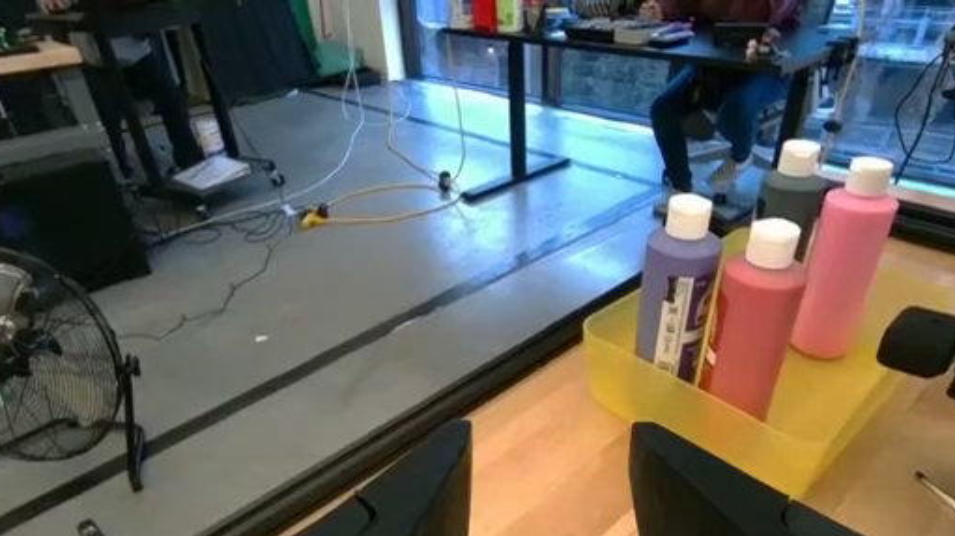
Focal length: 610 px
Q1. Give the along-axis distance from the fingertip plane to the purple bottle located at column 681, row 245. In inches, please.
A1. 11.7 inches forward.

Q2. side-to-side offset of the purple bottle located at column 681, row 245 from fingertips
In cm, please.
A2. Should be 11.1 centimetres right.

